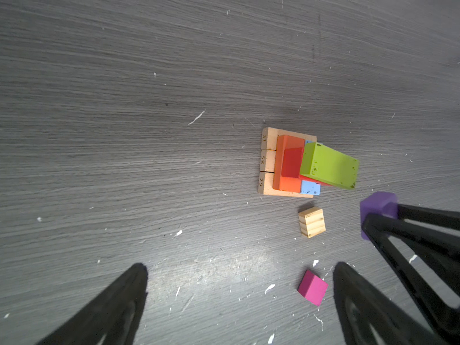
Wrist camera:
Operator: If the blue block @ column 310, row 187's image x-coordinate (increasing rightward) were mistakenly reported using the purple cube @ column 381, row 204's, would the value be too large or too small?
Robot: too large
Operator: Should a hand pushing the green block @ column 327, row 166 toward the gripper rest on its left side, camera's view?
Robot: no
Operator: To find the green block @ column 327, row 166 in a copy of this photo rotated 180 degrees, should you look on the right or left?
Robot: left
Operator: Which side of the purple cube @ column 381, row 204, right or left, should a spoon go if it must sit between the purple cube @ column 381, row 204 and the blue block @ column 310, row 187 in the picture?
Robot: left
